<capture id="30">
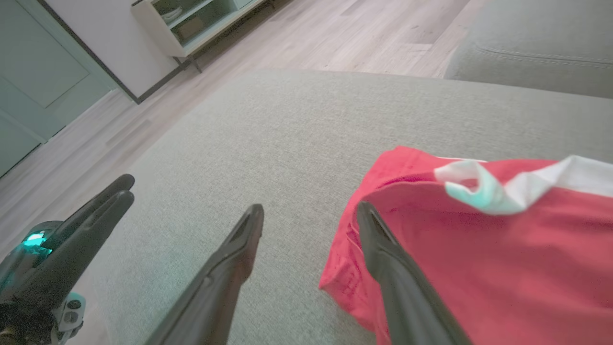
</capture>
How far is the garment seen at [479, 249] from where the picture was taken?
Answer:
4.7 in
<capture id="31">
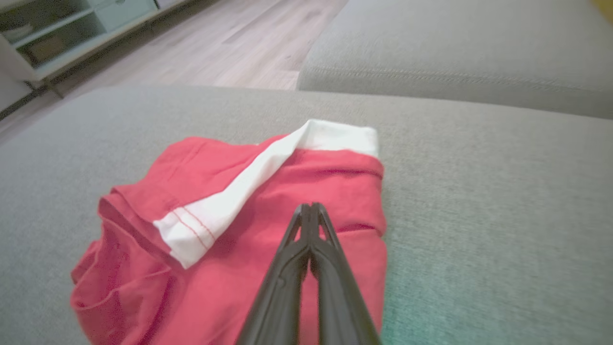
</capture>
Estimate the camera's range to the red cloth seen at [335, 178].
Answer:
5.5 in
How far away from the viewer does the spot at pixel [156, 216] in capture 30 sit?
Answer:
12.7 in
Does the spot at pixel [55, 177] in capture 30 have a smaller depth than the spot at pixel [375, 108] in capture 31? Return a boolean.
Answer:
false
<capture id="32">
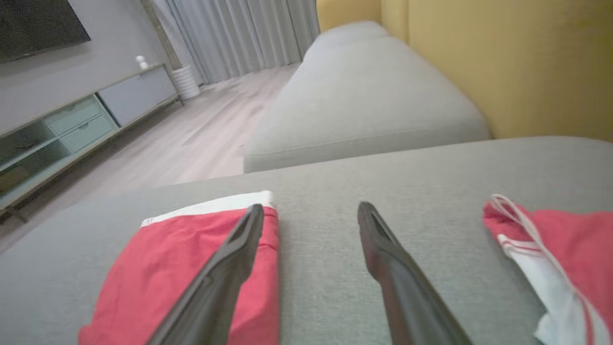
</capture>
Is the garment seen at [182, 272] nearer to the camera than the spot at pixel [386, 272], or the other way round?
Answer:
the spot at pixel [386, 272]
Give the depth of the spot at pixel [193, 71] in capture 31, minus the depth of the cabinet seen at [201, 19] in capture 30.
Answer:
-15.2 in
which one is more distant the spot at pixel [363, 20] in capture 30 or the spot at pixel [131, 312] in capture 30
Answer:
the spot at pixel [363, 20] in capture 30
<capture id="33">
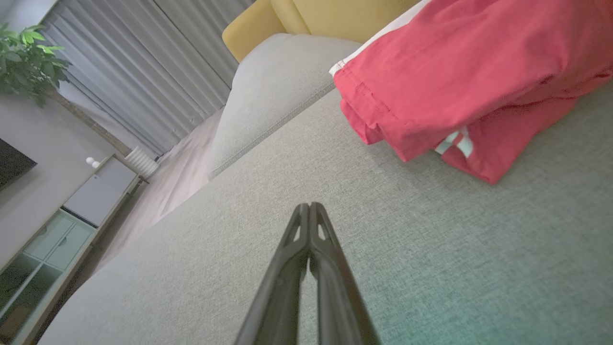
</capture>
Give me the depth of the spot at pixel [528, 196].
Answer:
4.9 in
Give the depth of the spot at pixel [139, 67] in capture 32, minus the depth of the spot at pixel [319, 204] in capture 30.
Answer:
94.1 in
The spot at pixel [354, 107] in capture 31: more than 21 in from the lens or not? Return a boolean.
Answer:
false
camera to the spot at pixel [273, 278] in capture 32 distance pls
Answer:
7.8 in
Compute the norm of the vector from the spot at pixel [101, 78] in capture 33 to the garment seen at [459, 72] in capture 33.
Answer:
172.1 in
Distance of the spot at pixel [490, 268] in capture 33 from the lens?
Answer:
4.5 in
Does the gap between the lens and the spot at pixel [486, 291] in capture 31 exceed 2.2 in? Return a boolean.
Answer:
true
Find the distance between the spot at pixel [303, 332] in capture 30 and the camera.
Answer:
6.7 in
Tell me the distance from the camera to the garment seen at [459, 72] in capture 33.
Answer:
5.5 in
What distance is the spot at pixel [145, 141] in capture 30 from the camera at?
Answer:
55.7 in
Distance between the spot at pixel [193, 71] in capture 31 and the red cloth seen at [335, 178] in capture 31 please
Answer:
60.0 in
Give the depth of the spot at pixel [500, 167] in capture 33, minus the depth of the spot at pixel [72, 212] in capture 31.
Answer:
-3.3 in
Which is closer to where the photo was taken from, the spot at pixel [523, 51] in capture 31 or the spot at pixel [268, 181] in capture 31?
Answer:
the spot at pixel [268, 181] in capture 31
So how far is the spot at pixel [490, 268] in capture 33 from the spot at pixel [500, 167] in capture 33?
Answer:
2.3 in
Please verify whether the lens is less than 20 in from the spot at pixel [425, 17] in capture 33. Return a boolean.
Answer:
true
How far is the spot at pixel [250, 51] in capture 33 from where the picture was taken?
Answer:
98.4 in
